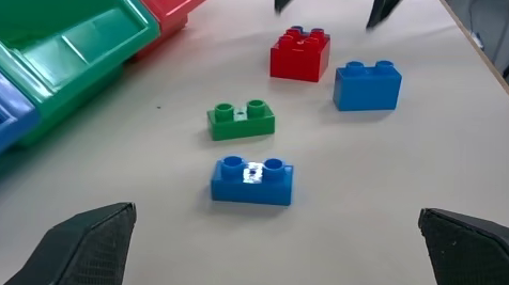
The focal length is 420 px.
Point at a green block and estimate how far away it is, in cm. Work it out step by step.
Location: (255, 120)
Edge pixels: (209, 123), (274, 115)
Size in the image = sqrt((274 - 209)**2 + (123 - 115)**2) = 65 px
Actual size ~ 3.3 cm
Distance = focal length * actual size / size in the image = 420 * 3.3 / 65 = 21.3 cm
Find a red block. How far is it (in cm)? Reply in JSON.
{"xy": [299, 56], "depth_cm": 26.2}
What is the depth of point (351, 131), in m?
0.22
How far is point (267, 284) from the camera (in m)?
0.14
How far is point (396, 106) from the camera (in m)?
0.23
